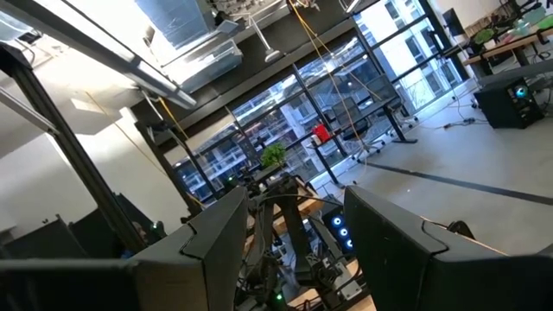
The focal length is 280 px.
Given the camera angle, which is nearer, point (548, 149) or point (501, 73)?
point (548, 149)

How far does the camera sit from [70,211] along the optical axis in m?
3.435

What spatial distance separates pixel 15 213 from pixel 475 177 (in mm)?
5121

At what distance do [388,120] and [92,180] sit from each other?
4.716m

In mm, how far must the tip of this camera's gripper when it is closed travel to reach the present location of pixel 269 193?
666

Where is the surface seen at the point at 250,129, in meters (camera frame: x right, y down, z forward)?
(-0.392, -0.387, 4.500)

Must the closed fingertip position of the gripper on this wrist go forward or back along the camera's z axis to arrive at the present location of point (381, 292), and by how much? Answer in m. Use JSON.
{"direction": "back", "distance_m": 0.024}

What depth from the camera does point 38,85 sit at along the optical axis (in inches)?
27.91

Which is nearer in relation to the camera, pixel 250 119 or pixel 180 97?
pixel 180 97

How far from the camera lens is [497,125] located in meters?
3.224

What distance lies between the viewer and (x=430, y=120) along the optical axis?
189.05 inches

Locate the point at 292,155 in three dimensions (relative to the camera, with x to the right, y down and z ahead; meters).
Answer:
(0.285, 0.039, 4.556)

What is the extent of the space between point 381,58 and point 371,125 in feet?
3.580

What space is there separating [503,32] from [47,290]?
407.6 centimetres

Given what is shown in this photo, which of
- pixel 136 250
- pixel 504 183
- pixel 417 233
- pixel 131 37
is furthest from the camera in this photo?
pixel 131 37

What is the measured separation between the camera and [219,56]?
3.775 meters

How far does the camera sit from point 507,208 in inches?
80.87

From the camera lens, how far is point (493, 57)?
330.0 cm

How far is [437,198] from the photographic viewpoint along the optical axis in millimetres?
2711

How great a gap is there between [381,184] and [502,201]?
165.0 centimetres

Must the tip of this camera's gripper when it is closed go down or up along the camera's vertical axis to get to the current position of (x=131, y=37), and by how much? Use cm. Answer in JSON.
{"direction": "up", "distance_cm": 112.7}

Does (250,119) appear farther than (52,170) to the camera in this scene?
Yes

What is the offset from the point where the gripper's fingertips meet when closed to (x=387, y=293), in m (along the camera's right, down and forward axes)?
(0.021, 0.021, -0.030)

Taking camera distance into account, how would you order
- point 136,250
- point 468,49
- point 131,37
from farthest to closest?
point 468,49 → point 131,37 → point 136,250

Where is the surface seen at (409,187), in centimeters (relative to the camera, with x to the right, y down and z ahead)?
(154.2, 39.5, 322.3)

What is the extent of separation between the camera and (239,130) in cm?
449.9

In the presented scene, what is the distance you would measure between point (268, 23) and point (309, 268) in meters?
4.322
